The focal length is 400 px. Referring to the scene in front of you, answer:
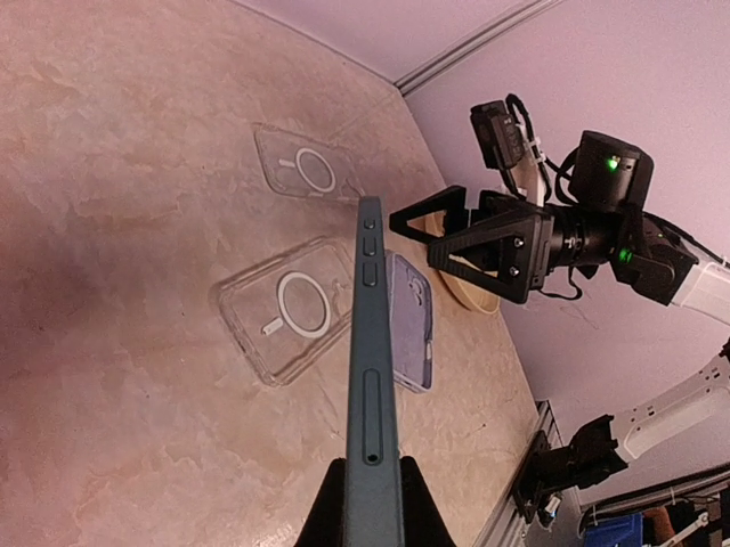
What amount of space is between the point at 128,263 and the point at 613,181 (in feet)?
1.182

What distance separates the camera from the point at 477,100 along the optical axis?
762mm

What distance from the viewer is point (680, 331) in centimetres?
57.2

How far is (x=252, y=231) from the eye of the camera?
30.4 cm

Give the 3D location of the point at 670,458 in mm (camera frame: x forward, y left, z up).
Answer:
(589, -611, -371)

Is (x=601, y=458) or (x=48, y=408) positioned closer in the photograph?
(x=48, y=408)

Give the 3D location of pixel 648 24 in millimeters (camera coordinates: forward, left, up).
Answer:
(537, -545, 483)

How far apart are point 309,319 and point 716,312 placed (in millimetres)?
412

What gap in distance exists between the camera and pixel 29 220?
166 millimetres

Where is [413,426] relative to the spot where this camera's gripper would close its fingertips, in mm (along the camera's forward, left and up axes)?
(269, -44, -94)

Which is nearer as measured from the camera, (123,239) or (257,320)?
(123,239)

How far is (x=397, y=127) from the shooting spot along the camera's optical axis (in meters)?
0.661

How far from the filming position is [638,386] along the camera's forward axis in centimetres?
62.1

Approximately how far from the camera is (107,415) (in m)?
0.169

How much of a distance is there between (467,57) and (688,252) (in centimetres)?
65.1

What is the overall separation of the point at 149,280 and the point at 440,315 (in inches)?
14.14

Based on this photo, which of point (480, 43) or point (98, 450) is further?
point (480, 43)

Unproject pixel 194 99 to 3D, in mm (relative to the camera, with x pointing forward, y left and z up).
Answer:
(305, 149, 151)

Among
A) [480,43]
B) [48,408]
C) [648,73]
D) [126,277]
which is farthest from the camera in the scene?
[480,43]

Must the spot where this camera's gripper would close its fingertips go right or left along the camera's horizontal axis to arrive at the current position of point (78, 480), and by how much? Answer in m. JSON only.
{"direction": "left", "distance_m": 0.140}

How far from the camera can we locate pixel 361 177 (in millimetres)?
478

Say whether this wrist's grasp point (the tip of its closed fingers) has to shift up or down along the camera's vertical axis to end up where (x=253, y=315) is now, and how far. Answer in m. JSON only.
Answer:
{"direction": "up", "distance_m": 0.022}

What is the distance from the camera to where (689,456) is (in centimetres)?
56.3

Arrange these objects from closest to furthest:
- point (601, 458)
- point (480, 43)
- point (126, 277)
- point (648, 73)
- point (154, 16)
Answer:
point (126, 277) → point (154, 16) → point (601, 458) → point (648, 73) → point (480, 43)

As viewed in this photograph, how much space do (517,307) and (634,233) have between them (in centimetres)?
47.3

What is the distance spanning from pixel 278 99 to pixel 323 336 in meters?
0.263

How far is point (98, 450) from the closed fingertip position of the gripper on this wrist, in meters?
0.153
